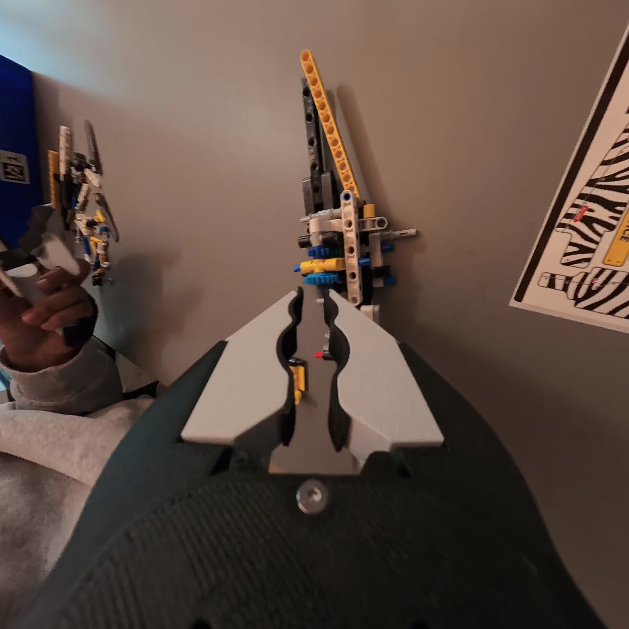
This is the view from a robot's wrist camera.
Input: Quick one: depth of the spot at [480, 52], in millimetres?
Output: About 150mm.
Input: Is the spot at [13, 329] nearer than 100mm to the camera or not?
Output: Nope.
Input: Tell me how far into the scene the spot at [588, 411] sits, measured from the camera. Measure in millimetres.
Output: About 158mm.
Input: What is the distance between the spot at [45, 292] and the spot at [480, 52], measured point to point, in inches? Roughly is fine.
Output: About 17in.
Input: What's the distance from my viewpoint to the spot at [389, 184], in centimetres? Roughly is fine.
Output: About 19cm.
